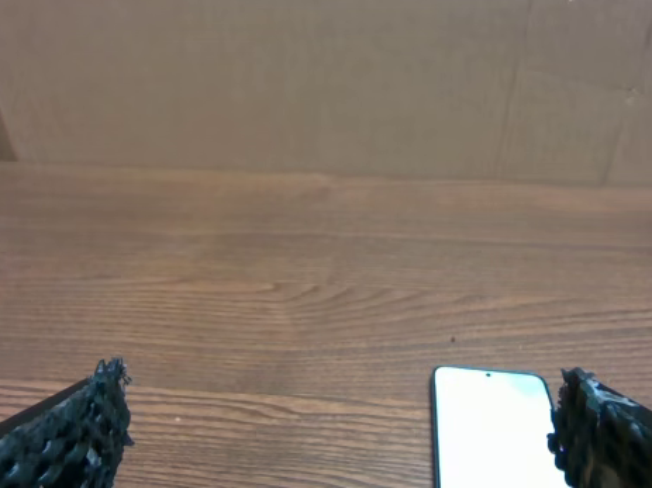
How far must the end effector travel sideways and vertically to aim directly at the phone seen at x=492, y=404 in cm? Round it.
Right: 9 cm; down: 15 cm
How far ahead along the tool axis is the phone seen at x=492, y=404 from the TCP in cm? Round it.
15 cm
